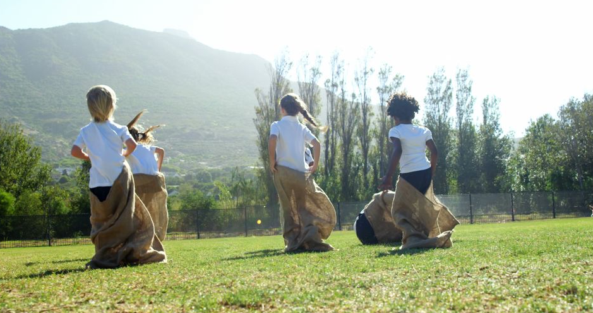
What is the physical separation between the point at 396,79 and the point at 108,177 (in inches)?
1693

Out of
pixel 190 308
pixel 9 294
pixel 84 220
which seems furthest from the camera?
pixel 84 220

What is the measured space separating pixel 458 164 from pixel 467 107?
16.7 ft

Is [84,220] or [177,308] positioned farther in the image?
[84,220]

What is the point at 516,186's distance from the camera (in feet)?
177

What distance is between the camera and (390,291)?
3761 mm

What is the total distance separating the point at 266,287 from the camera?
409 cm

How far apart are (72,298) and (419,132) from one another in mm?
5559

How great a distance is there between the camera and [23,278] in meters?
5.44

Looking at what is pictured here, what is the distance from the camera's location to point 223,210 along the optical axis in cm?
2826

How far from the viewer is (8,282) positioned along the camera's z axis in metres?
5.08

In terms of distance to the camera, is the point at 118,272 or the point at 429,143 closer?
the point at 118,272

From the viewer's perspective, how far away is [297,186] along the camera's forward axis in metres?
8.13

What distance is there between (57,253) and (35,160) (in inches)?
1303

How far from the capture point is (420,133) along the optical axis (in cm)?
818

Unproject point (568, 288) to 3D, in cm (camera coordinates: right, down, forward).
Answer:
(166, 81, 354)

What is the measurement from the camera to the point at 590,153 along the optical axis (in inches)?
1678

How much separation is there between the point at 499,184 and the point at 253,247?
4296 centimetres

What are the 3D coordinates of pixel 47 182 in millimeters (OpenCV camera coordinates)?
(-19855, 2065, 45225)

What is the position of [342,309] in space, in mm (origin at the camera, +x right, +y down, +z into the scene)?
(262, 871, 3262)

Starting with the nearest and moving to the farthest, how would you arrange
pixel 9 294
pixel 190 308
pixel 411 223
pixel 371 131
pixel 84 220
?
pixel 190 308 → pixel 9 294 → pixel 411 223 → pixel 84 220 → pixel 371 131

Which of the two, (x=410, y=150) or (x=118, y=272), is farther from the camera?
(x=410, y=150)

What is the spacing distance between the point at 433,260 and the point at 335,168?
40433mm
